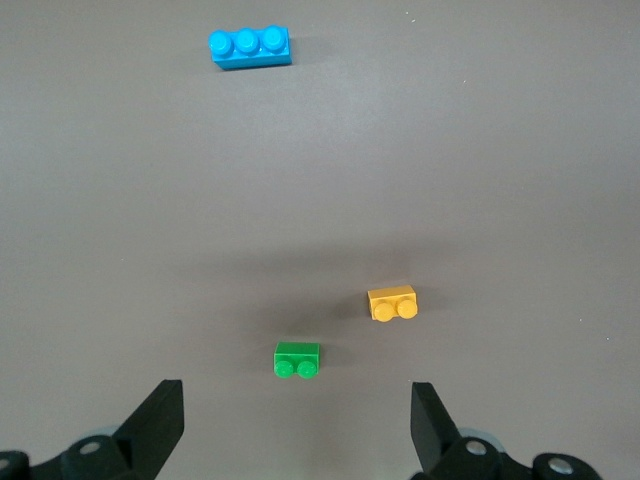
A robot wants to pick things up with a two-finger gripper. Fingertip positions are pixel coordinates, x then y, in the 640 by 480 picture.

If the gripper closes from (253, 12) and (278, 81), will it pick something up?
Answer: Yes

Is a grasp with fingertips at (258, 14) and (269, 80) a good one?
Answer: Yes

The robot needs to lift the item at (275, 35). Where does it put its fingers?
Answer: [[249, 15], [252, 81]]

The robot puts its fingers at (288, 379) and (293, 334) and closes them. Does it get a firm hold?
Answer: Yes

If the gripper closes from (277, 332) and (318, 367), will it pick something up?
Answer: No

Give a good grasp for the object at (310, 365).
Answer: [[289, 335], [303, 380]]

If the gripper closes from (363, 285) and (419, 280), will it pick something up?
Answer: No

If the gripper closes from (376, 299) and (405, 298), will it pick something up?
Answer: No

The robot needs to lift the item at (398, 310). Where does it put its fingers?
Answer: [[382, 327], [395, 273]]

